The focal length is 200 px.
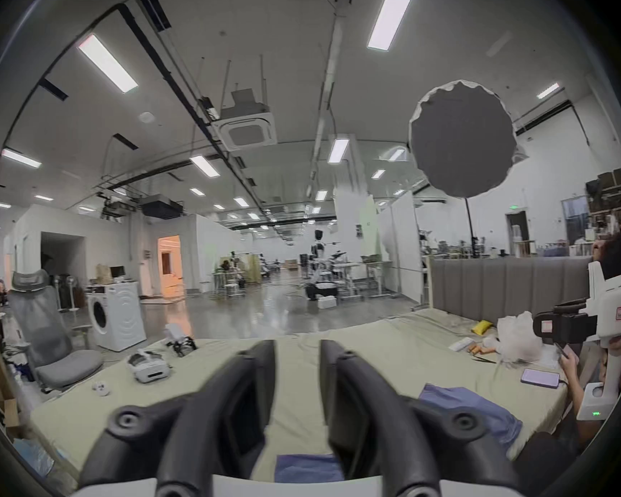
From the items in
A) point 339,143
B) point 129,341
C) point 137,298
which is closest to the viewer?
point 129,341

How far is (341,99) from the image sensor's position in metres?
4.599

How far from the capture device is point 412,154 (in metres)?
1.169

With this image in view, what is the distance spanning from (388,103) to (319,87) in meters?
2.074

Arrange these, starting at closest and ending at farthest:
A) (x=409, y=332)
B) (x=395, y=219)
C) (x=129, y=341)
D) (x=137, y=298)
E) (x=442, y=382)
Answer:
(x=442, y=382), (x=409, y=332), (x=129, y=341), (x=137, y=298), (x=395, y=219)

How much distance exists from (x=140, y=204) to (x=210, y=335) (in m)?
5.703

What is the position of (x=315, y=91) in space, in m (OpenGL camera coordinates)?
(0.200, 4.054, -4.268)

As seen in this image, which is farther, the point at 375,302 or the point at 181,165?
the point at 181,165

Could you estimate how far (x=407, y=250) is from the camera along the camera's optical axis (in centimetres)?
322.0

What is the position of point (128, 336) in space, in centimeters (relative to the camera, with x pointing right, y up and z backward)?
(-228.8, -110.8, -171.6)

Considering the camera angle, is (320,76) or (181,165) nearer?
(320,76)

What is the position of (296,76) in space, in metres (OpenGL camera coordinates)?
(-0.267, 4.075, -3.687)

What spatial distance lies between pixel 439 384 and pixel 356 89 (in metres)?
5.969

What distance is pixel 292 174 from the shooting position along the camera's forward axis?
27.301ft

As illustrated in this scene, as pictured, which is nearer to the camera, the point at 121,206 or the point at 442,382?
the point at 442,382

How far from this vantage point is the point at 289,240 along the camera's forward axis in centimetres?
779.4

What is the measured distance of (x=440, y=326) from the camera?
94.3cm

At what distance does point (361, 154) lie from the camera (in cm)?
708.4

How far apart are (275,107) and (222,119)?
8.978 ft

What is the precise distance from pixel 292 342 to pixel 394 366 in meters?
0.595

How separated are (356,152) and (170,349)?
23.959ft

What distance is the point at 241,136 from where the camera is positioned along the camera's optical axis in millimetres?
3262

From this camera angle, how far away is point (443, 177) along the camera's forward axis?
118.6 centimetres
